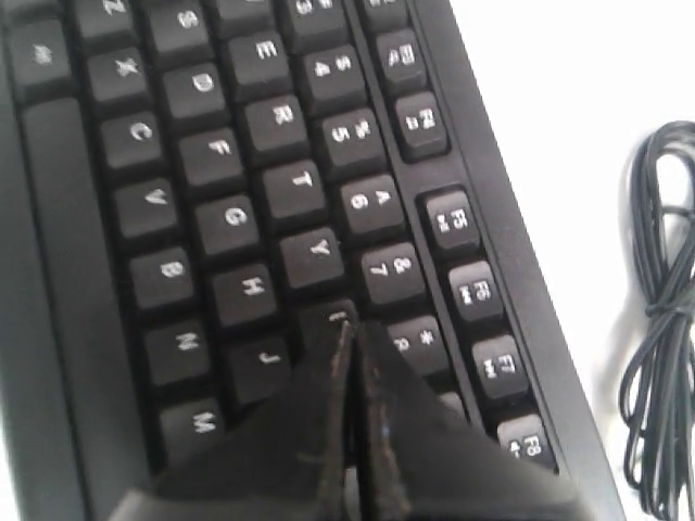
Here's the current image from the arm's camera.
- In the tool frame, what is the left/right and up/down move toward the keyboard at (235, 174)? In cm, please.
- left 3.0 centimetres; up 4.0 centimetres
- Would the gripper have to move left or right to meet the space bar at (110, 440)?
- left
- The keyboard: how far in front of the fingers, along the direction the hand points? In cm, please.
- about 3.7 centimetres
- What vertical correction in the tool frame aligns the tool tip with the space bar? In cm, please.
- down 1.6 centimetres
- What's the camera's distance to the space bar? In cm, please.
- about 12.9 centimetres
